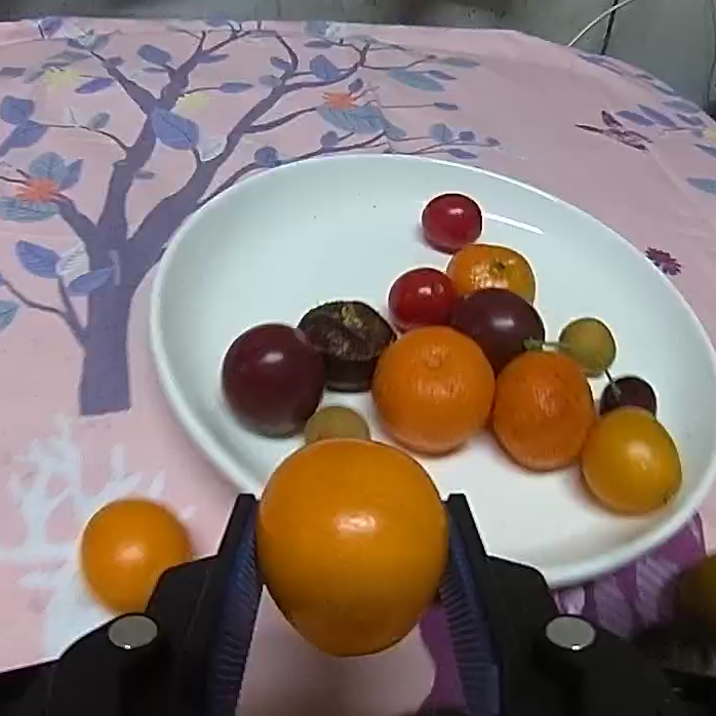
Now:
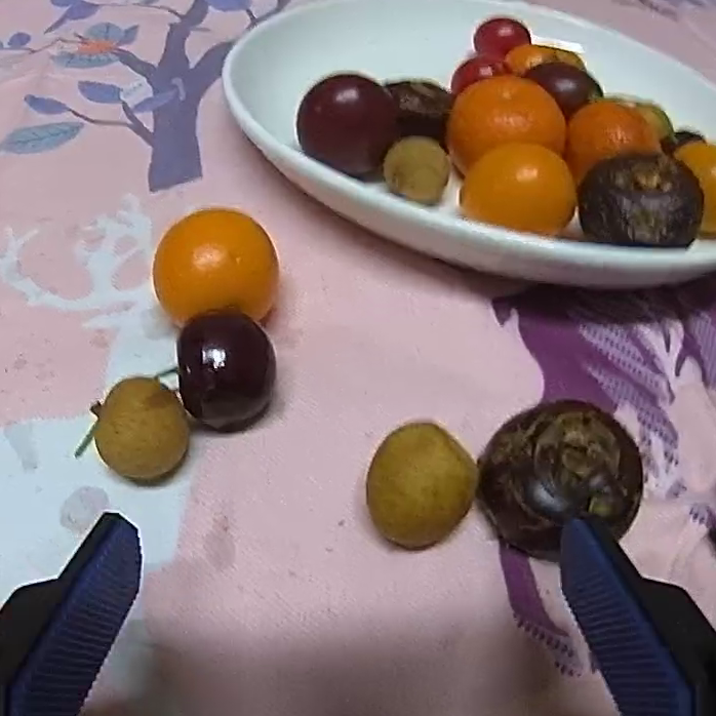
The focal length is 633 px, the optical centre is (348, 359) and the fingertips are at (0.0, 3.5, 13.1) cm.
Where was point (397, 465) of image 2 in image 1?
out of view
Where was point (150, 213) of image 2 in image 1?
[80, 445]
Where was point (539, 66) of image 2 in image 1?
[479, 292]
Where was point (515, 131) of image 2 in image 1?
[438, 402]
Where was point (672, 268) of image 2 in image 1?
[578, 577]
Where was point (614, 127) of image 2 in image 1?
[541, 395]
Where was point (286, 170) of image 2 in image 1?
[206, 449]
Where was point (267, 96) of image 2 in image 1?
[193, 327]
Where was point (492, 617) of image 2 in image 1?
out of view
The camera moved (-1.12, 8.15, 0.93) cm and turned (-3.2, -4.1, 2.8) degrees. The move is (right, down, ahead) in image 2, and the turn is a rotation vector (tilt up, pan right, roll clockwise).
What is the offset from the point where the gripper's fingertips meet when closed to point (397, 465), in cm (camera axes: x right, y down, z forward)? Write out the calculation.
Match in image 1: out of view, so can't triangulate
Depth by eye ≈ 13.9 cm
Right of the camera = (x − centre x) × depth / focal length = (397 − 348) × 13.9 / 633 = 1.1 cm
Down from the camera = (y − centre y) × depth / focal length = (465 − 359) × 13.9 / 633 = 2.3 cm
Offset = (right, down, depth) − fingertips = (1.1, 2.3, 13.9) − (0.0, 3.5, 13.1) = (1.1, -1.2, 0.8) cm
Between the fingers? maybe
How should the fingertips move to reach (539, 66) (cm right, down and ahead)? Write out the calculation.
Match in image 1: (479, 292)
Lens distortion: too large to triangulate
Depth by eye ≈ 24.0 cm
Right of the camera ≈ 8.1 cm
Down from the camera ≈ -12.5 cm
Offset = (right, down, depth) − fingertips = (8.1, -12.5, 24.0) − (0.0, 3.5, 13.1) = (8.1, -16.0, 10.9) cm
Between the fingers? no
